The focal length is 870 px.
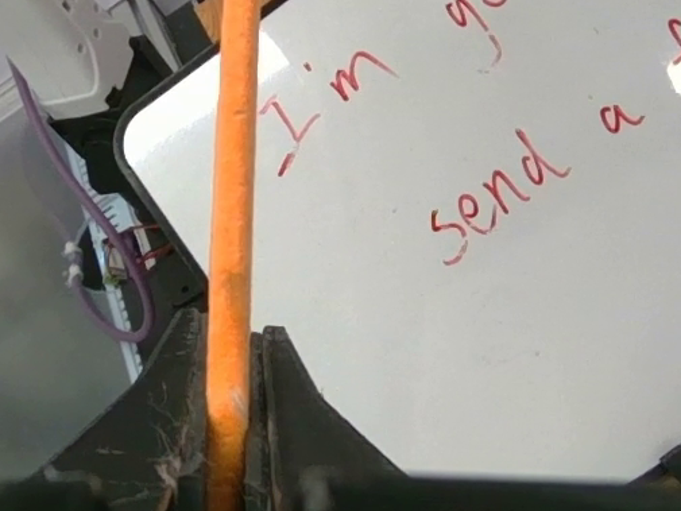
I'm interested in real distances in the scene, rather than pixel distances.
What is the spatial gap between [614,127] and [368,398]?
0.179m

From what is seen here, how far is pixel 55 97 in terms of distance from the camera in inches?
21.18

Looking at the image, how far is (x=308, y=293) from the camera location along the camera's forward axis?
44.3 centimetres

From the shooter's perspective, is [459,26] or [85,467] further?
[459,26]

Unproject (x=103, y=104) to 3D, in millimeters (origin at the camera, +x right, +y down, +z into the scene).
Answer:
(-151, -96, 538)

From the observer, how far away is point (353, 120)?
1.457ft

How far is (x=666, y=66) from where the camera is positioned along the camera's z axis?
1.435 feet

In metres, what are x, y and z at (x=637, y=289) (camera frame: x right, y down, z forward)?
(0.141, 0.016, 0.436)

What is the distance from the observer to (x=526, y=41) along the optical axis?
0.441 meters

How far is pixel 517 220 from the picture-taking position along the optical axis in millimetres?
439

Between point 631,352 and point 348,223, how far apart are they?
0.489 feet

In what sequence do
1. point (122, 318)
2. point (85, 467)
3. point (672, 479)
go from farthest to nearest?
point (122, 318), point (672, 479), point (85, 467)

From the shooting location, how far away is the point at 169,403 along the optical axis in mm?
99

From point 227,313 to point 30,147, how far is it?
0.771 metres

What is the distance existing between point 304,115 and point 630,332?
19.1 cm

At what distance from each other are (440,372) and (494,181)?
0.098 meters

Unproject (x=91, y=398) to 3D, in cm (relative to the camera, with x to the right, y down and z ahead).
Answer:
(-18.4, 10.5, 62.6)

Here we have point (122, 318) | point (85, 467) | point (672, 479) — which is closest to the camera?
point (85, 467)

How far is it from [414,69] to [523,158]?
0.070 metres

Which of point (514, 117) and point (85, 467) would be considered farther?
point (514, 117)

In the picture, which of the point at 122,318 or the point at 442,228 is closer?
the point at 442,228

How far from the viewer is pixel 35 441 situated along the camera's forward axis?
2.062ft

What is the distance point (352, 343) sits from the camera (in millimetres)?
442
